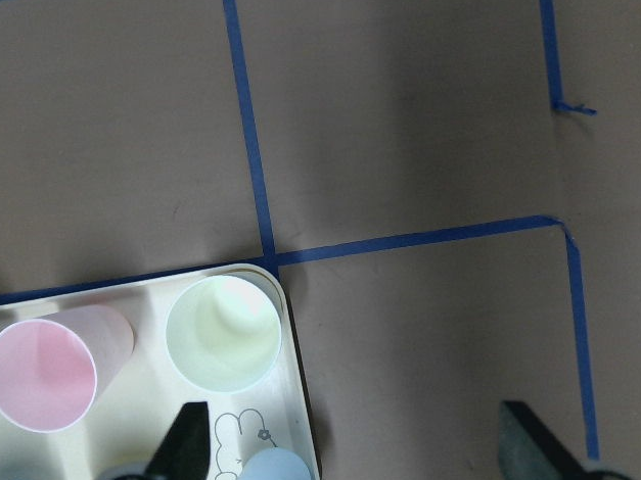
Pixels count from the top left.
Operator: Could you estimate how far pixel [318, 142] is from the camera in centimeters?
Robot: About 37.3 cm
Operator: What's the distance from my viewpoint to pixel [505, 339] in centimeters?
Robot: About 38.4 cm
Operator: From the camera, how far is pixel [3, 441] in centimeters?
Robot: About 40.0 cm
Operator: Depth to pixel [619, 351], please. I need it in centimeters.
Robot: About 38.2 cm
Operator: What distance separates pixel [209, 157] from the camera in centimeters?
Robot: About 37.6 cm
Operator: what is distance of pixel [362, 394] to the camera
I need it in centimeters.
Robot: About 39.2 cm
